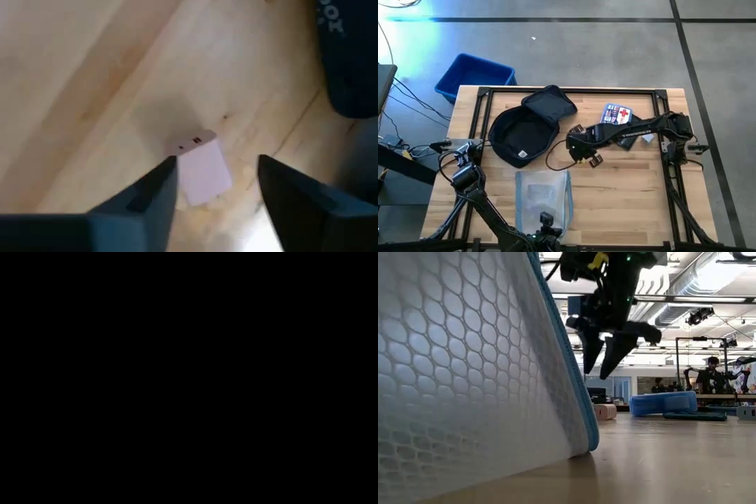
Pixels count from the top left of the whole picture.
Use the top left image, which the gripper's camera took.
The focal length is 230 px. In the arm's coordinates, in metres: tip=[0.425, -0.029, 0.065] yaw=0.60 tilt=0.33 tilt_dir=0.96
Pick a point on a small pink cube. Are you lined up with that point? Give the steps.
Small pink cube: pixel (202, 168)
Where the gripper would land: (182, 127)
Error right in the image ≈ 0.007 m
Error up in the image ≈ -0.024 m
Image right, in the arm's axes = (cos(yaw), sin(yaw)) = (cos(0.60), sin(0.60)) = (0.825, 0.565)
Image up, in the arm's axes = (-sin(yaw), cos(yaw)) = (-0.565, 0.825)
Move = error right × image right + error up × image up = 0.007 × (0.825, 0.565) + (-0.024) × (-0.565, 0.825) = (0.019, -0.016) m
New position = tip + move = (0.425, -0.029) + (0.019, -0.016) = (0.444, -0.045) m
Distance to move = √(0.019² + (-0.016)²) = 0.025 m
Lined up (within 0.02 m)? 0.025 ≥ 0.02, so no
